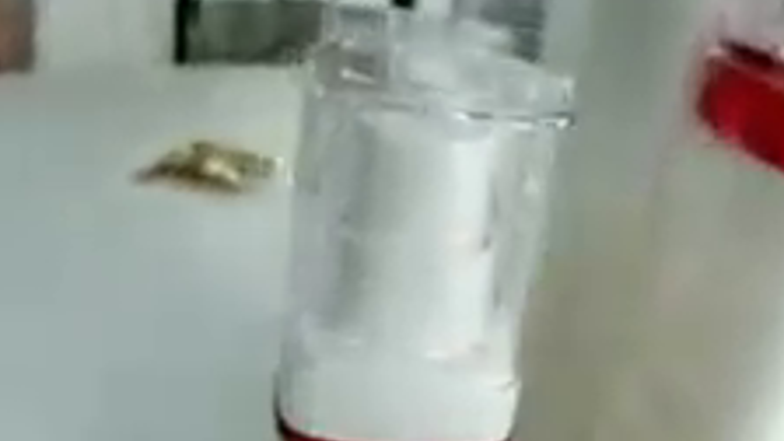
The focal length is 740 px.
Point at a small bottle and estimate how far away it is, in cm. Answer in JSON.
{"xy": [432, 131], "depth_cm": 6.9}
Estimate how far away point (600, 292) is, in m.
0.119
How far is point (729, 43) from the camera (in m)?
0.090
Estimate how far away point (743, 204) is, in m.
0.076
